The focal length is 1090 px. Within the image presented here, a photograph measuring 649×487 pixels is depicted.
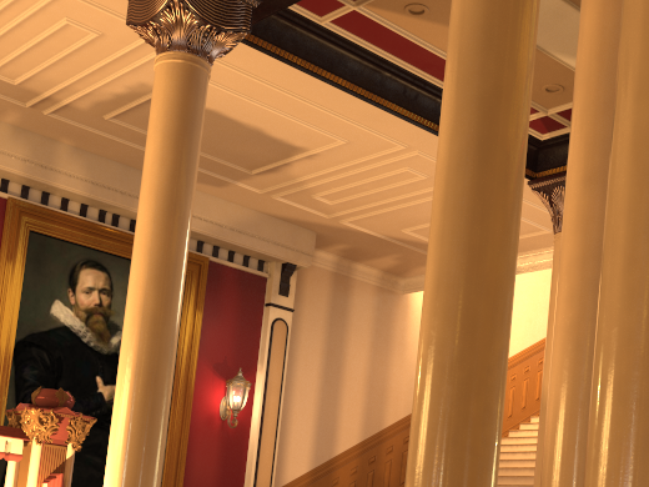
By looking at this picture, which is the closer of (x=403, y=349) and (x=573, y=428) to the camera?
(x=573, y=428)

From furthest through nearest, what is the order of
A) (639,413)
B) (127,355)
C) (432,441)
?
(127,355) > (432,441) > (639,413)

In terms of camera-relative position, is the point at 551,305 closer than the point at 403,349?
Yes

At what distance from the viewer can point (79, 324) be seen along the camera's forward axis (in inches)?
470

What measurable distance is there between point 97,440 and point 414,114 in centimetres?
518

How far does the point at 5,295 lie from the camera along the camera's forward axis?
11407 mm

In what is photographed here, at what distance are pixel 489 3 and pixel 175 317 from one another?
3290mm

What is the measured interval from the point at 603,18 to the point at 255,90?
212 inches

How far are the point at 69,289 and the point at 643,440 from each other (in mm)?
9423

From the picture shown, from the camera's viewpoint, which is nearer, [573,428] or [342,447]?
[573,428]

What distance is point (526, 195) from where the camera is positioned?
11890mm

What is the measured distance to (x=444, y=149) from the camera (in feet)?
14.2

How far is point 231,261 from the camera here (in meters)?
13.5

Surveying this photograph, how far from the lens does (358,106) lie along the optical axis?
1015 centimetres

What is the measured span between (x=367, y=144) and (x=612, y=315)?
24.9ft

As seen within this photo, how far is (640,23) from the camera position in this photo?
3.75m

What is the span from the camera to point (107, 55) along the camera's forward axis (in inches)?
382

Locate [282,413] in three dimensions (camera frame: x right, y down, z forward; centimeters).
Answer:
(-51, 218, 1389)

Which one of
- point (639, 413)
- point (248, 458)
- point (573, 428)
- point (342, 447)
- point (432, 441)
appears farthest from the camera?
point (342, 447)

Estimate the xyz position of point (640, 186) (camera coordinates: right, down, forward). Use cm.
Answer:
(101, -18, 355)

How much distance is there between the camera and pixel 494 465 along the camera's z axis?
396 centimetres

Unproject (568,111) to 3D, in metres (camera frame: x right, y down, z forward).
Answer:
(2.05, -1.09, 9.53)

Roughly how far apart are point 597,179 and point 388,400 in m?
10.7
